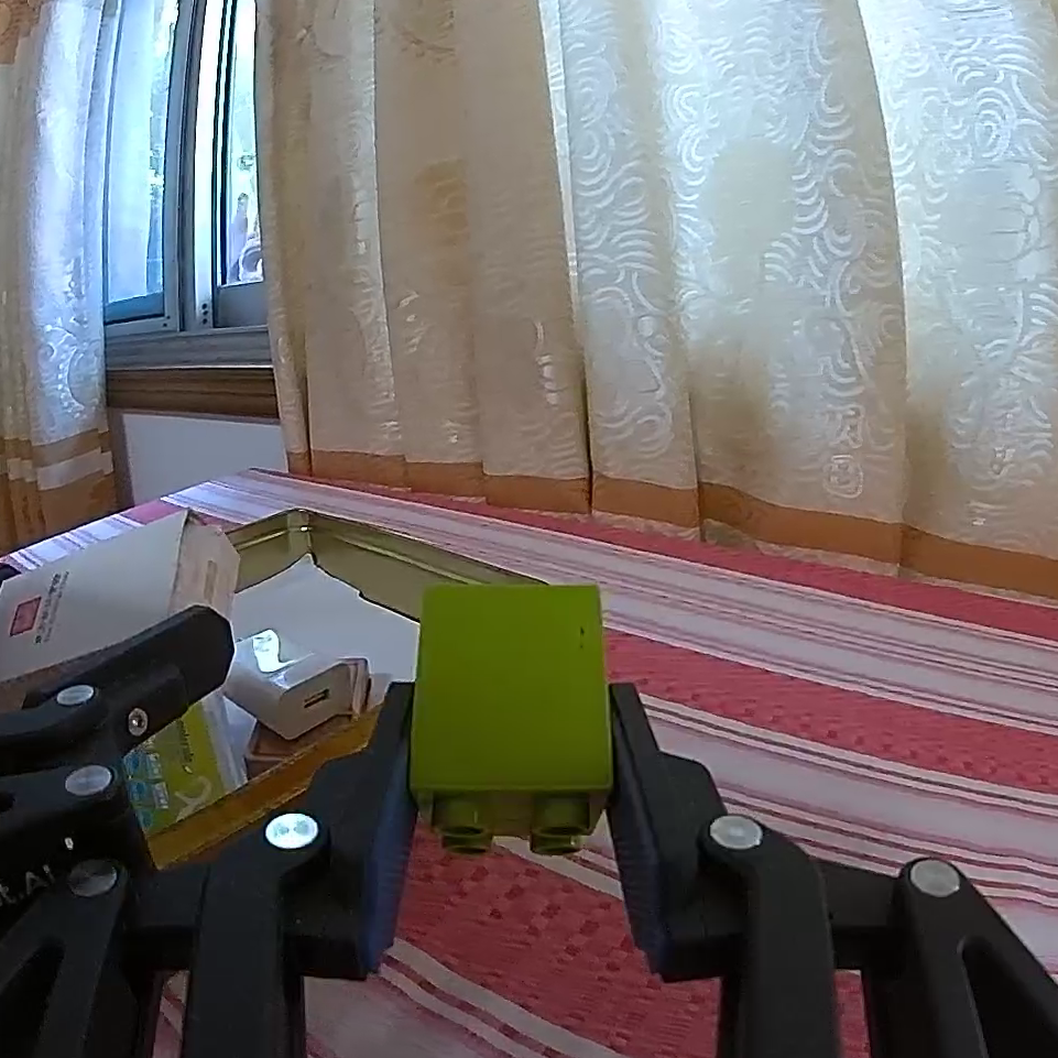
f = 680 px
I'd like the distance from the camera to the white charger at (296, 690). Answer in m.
I'd estimate 0.235m.
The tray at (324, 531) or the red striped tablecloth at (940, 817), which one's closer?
The red striped tablecloth is closest.
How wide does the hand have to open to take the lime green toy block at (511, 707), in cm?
Something like 3.1cm.
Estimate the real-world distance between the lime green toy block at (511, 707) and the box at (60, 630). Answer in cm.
It comes to 11.6cm.
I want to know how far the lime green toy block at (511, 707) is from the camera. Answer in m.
Its depth is about 0.104m.
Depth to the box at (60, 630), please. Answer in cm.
About 13.9cm.
